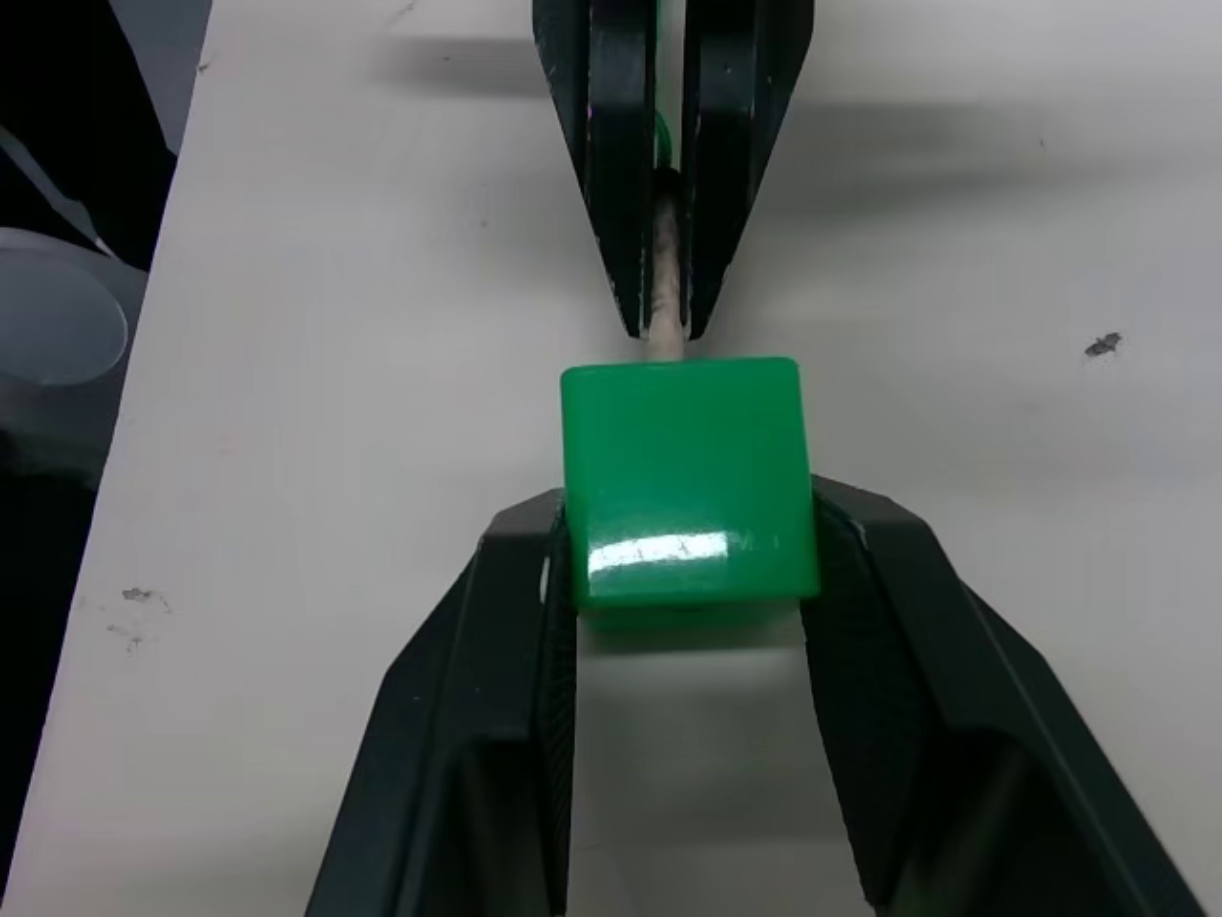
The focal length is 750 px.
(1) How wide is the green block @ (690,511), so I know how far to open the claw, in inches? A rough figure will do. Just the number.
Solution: 1
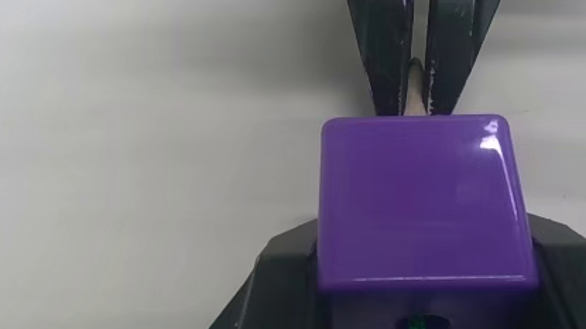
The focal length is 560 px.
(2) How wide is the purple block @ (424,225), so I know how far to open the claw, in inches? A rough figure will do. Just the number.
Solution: 1
